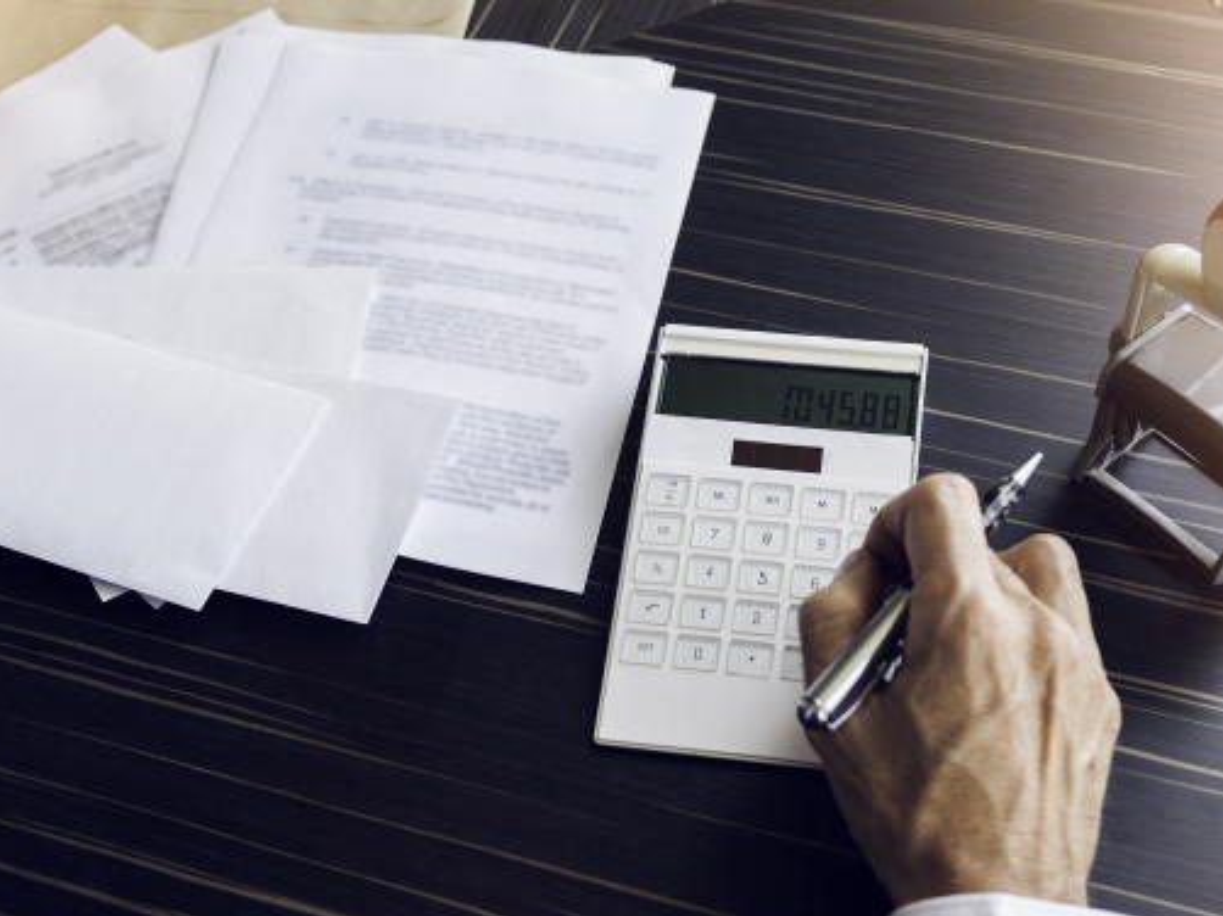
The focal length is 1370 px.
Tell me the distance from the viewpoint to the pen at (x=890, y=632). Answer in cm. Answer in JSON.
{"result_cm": 44.5}
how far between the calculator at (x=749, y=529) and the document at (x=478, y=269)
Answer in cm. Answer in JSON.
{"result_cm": 17.3}
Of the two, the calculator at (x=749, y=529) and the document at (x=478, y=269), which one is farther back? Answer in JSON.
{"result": "document"}
